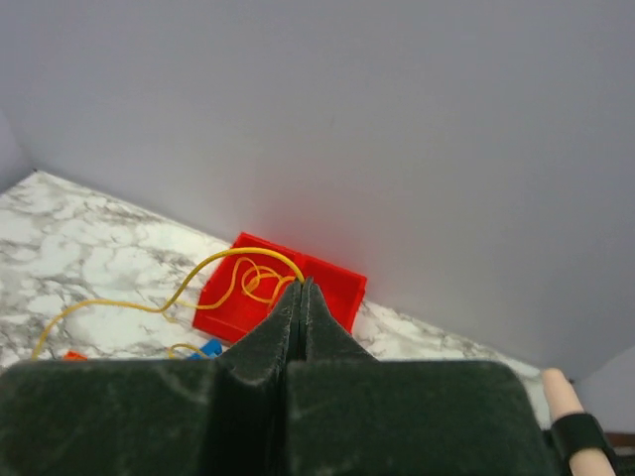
Relative to the camera, the spot at pixel [409, 162] is deeper than the spot at pixel [93, 393] by 19 inches.
The estimated depth of the red bin near [337, 283] from the camera is 27 inches.
As the crow flies, the spot at pixel [142, 109] to the red bin near [337, 283] is 17 inches.
